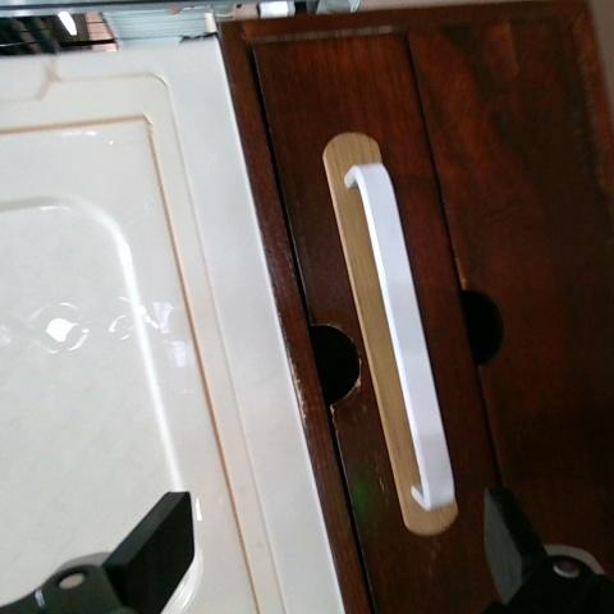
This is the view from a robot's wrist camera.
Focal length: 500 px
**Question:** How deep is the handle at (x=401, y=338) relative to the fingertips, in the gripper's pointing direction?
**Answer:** 6.1 centimetres.

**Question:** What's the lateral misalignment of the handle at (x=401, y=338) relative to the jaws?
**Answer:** 2.5 centimetres to the right.

